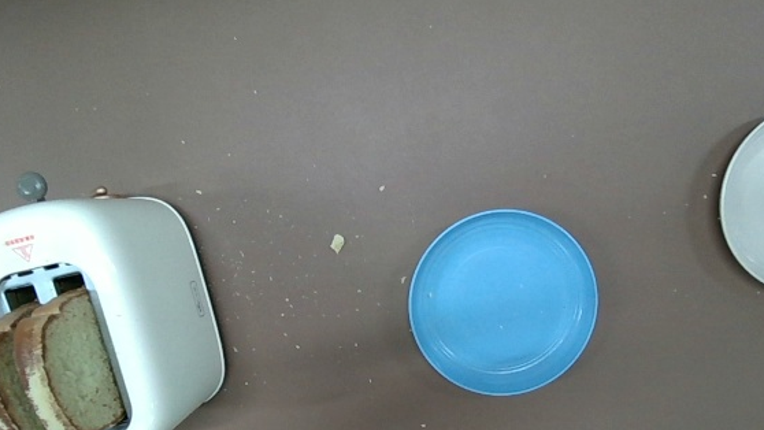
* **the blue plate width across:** 20 cm
